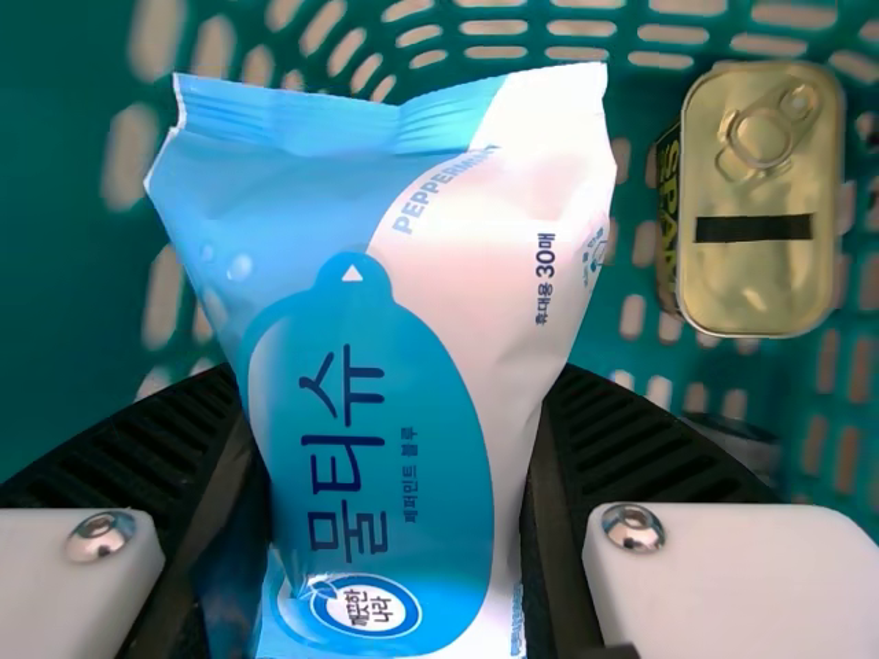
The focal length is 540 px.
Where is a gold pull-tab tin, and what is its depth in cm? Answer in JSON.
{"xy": [765, 206], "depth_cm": 19.8}
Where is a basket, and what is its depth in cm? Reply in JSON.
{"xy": [76, 247], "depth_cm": 11.0}
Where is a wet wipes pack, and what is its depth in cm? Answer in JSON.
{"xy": [414, 316], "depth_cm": 8.2}
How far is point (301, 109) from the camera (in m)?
0.095
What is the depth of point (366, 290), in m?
0.081
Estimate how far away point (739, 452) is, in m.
0.201
